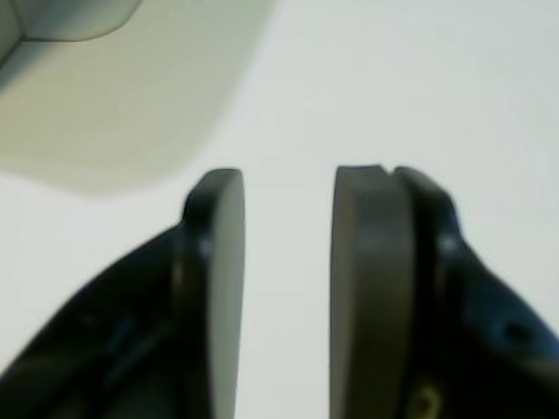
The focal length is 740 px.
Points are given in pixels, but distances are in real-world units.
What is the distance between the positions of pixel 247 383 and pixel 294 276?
5.6 centimetres

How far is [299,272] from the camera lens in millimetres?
311

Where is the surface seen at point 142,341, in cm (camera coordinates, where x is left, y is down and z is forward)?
(1.5, 1.5, 8.5)

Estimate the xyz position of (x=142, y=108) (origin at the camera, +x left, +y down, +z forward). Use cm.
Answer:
(7.5, -5.5, 41.9)

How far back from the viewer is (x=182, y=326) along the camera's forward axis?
0.295 ft

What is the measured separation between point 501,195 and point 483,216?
0.056 ft

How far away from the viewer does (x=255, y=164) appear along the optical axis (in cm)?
37.2

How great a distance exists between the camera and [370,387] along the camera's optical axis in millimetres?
94

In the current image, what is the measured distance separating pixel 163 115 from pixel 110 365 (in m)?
0.343

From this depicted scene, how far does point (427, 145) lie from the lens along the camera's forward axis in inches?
14.46

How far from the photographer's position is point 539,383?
0.235ft

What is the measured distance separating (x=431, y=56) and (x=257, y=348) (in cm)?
22.4

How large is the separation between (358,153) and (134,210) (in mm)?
112

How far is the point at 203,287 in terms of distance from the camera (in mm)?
91

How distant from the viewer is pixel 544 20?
444 mm

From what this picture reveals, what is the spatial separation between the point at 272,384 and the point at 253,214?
0.318 ft

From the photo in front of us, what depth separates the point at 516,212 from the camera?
32.3 cm

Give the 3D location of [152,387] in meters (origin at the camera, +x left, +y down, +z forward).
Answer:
(0.015, 0.021, 0.086)
